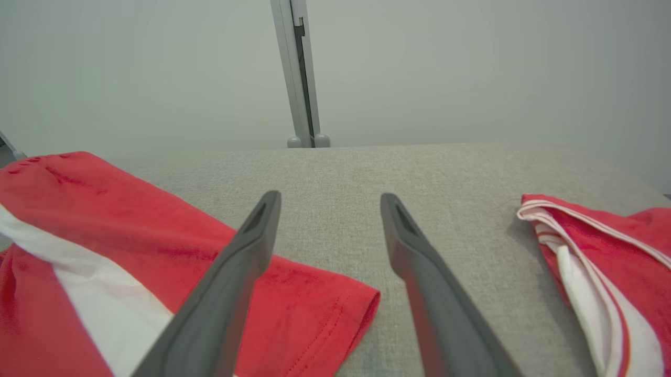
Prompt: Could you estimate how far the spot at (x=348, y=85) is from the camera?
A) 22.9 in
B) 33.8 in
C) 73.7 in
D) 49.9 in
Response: A

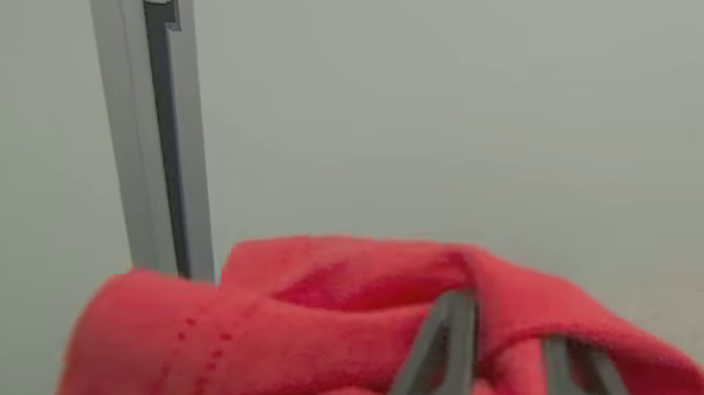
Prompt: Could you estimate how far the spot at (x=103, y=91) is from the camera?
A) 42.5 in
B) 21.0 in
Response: B

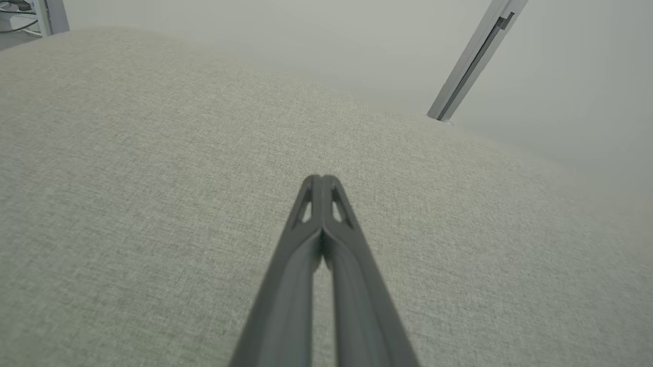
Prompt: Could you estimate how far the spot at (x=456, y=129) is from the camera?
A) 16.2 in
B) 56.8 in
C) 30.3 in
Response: A

